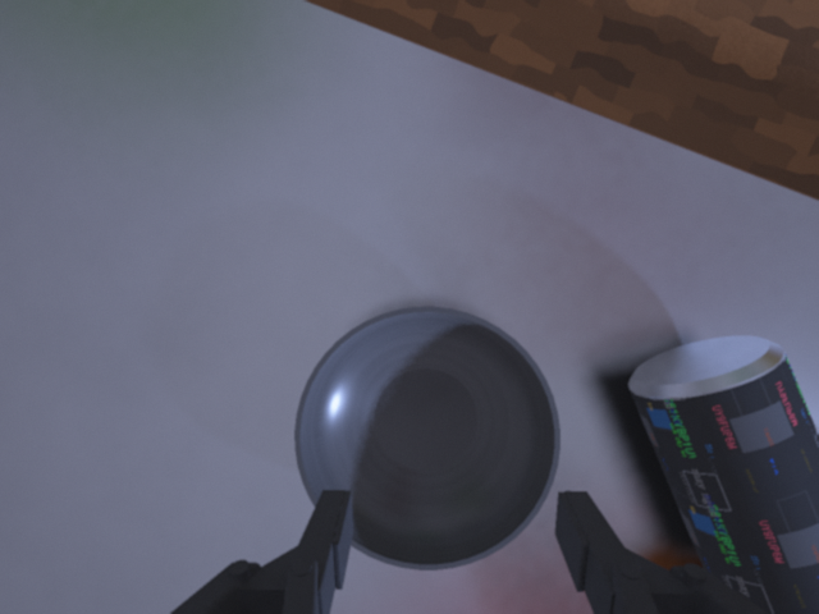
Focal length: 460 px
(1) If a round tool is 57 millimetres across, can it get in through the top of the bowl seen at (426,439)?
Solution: yes
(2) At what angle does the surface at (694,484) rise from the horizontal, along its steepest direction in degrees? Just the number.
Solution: 64
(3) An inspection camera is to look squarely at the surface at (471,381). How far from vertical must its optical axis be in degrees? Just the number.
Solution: 24
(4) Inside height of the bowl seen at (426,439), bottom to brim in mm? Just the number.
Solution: 35
